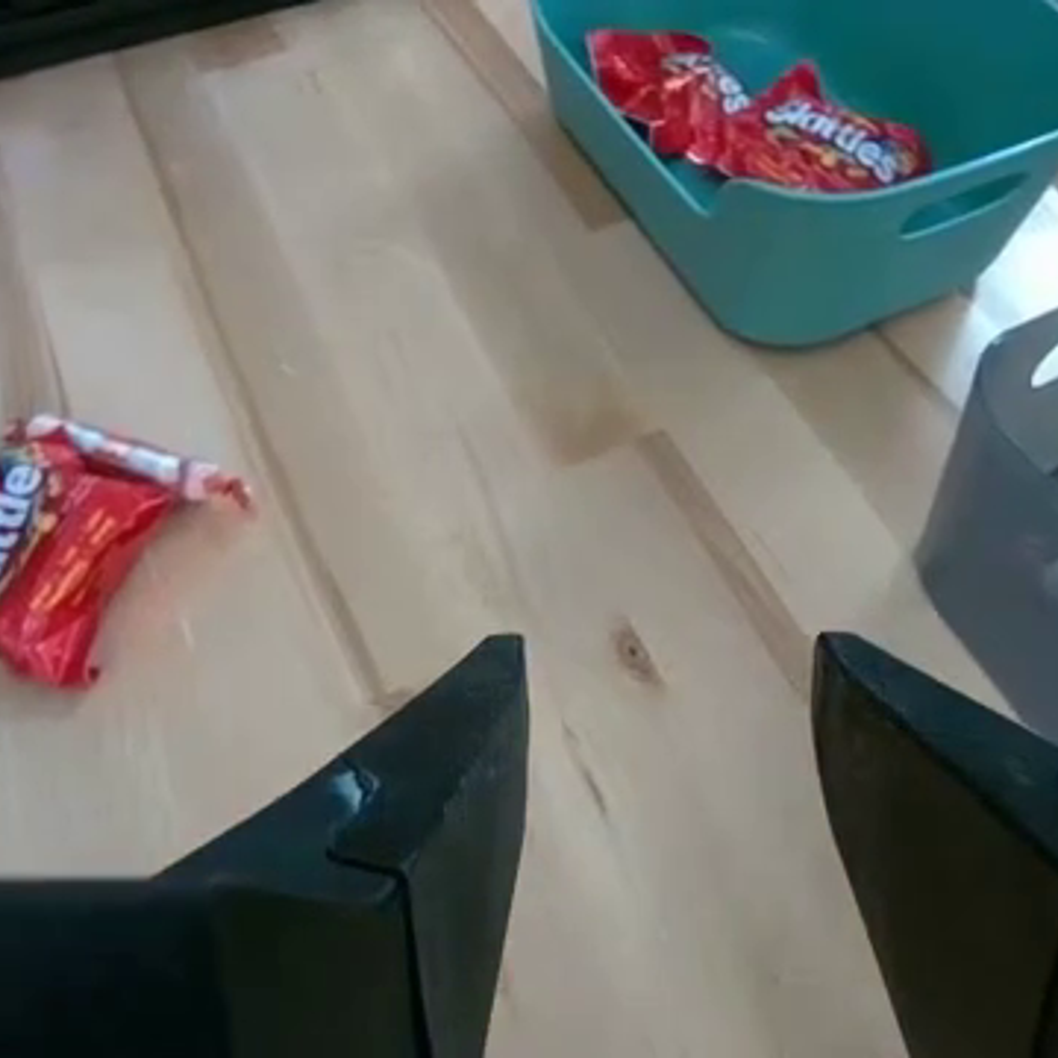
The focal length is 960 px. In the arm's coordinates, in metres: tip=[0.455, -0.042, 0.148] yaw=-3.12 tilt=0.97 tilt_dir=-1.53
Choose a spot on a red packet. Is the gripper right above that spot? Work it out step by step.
Red packet: at (10, 583)
Spot straight below the gripper: (658, 957)
Offset right in the image ≈ -0.179 m
Offset up in the image ≈ 0.091 m
Image right, in the arm's axes = (cos(yaw), sin(yaw)) = (cos(-3.12), sin(-3.12)) = (-1.000, -0.022)
Image up, in the arm's axes = (-sin(yaw), cos(yaw)) = (0.022, -1.000)
Move = offset right × image right + offset up × image up = -0.179 × (-1.000, -0.022) + 0.091 × (0.022, -1.000) = (0.181, -0.087) m
Goal = tip + move = (0.455, -0.042) + (0.181, -0.087) = (0.636, -0.129) m
Distance to move = √(0.181² + (-0.087)²) = 0.201 m
Lined up (within 0.02 m)? 0.201 ≥ 0.02, so no
